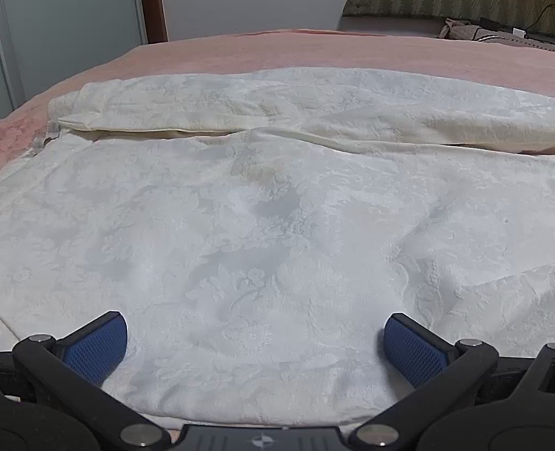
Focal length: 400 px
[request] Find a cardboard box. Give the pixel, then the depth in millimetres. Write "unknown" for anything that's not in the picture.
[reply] unknown
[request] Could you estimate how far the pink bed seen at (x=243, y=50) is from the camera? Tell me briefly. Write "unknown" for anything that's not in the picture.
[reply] The pink bed seen at (x=243, y=50) sits 608 millimeters from the camera.
